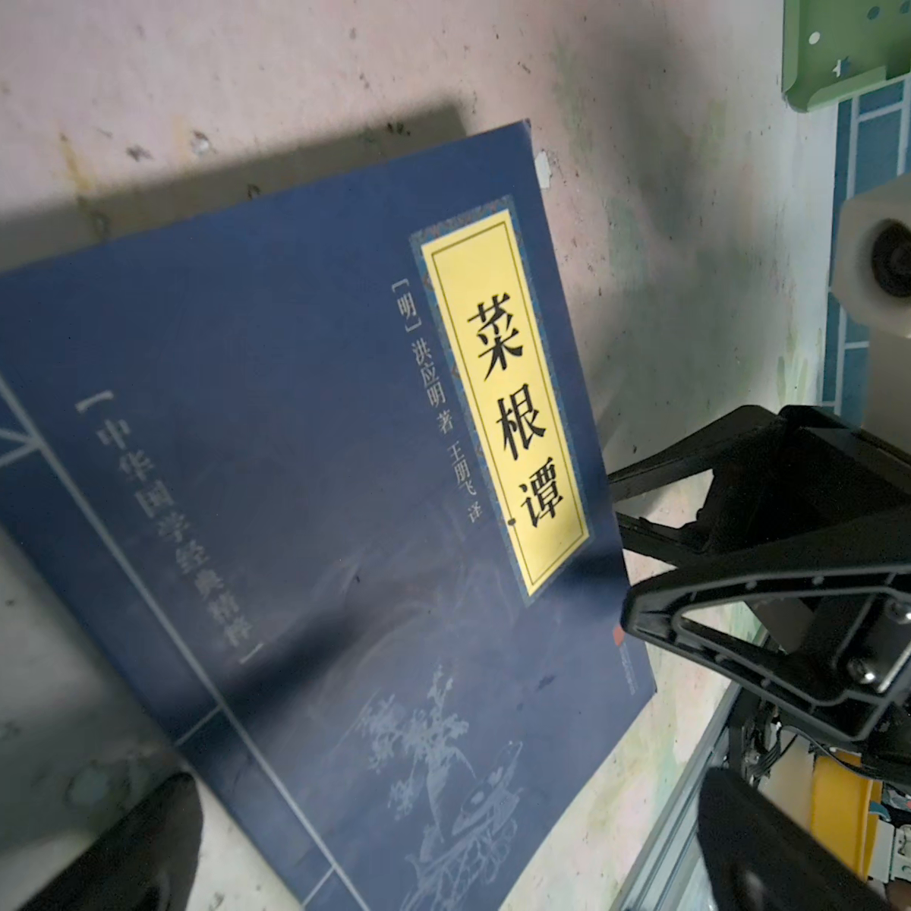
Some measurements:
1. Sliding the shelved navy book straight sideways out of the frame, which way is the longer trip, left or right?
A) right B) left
A)
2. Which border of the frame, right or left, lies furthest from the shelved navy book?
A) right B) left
A)
